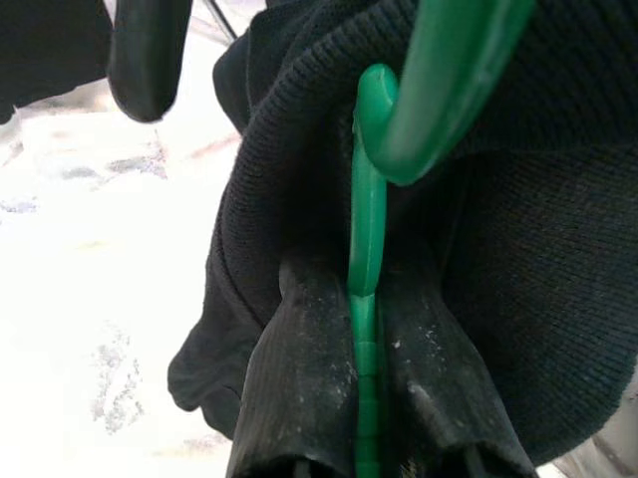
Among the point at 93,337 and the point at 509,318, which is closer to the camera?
the point at 509,318

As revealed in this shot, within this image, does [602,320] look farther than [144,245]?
No

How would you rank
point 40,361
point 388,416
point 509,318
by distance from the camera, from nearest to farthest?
point 388,416
point 509,318
point 40,361

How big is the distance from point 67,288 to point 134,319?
0.487ft

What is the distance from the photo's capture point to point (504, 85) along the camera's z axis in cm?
6.4

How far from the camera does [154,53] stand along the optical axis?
0.094 metres

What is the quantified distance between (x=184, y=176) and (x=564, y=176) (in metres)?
0.935

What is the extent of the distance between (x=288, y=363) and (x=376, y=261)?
0.023m

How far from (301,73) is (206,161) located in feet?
3.061

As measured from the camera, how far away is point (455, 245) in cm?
8.5

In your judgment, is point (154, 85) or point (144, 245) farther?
point (144, 245)

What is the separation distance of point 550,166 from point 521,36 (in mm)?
21

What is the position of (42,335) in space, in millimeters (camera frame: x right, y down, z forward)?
(-512, 176, 738)

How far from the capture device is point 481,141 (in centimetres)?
6.2

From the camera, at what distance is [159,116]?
96 millimetres

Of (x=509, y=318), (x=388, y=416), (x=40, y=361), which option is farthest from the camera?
(x=40, y=361)

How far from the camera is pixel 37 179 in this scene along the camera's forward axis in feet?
2.880

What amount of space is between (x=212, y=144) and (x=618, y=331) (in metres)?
0.975

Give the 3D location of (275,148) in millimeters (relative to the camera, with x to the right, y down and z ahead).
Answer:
(-8, -16, 72)

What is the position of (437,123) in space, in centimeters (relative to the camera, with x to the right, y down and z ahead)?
(1.8, -1.8, 6.1)

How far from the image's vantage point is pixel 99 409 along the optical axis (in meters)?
0.697

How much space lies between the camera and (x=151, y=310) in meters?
0.787

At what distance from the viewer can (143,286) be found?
806 millimetres
